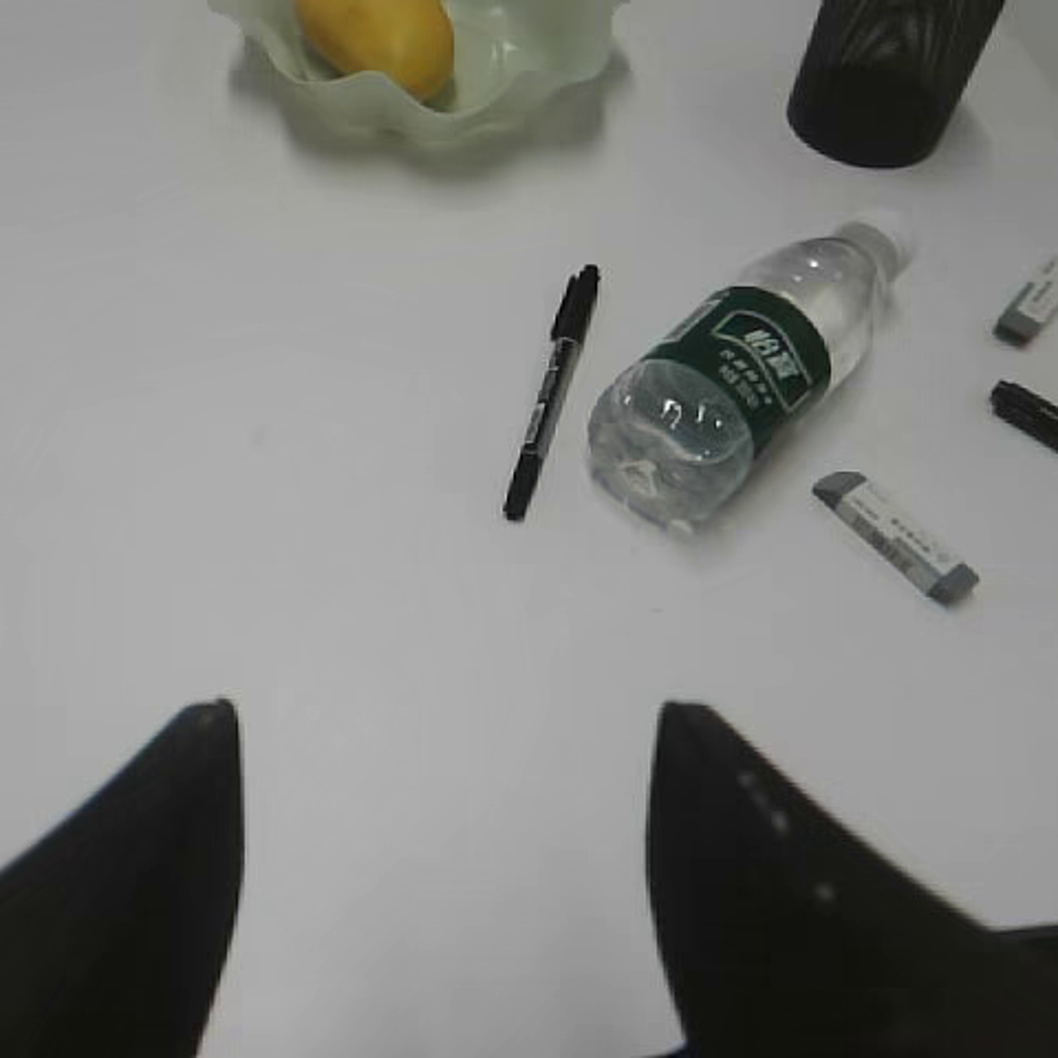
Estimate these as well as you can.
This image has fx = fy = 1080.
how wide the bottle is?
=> 5.4 cm
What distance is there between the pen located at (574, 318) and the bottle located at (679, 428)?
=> 9.9 cm
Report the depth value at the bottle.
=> 38.3 cm
